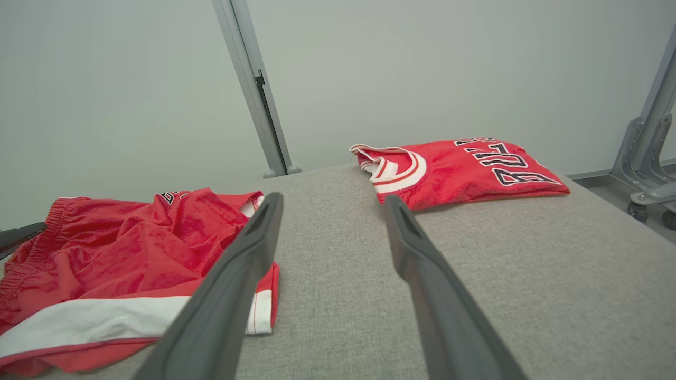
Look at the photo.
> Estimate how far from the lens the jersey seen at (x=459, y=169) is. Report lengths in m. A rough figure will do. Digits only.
0.30
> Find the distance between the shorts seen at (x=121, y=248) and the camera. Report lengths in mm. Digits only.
252
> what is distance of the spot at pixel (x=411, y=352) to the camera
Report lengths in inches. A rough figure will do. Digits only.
7
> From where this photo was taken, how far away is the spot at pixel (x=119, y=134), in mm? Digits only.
650
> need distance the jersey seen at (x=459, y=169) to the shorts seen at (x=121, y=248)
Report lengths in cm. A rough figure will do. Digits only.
37
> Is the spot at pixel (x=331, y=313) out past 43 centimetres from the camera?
Nope.
